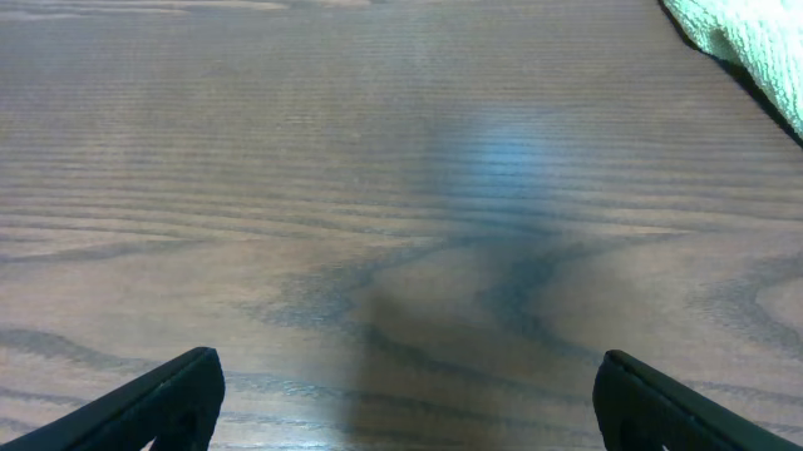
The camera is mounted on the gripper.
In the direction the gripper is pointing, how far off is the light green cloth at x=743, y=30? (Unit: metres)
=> About 0.184m
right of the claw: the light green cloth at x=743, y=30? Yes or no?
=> Yes
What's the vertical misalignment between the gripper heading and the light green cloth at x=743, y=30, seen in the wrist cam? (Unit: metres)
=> 0.071m up
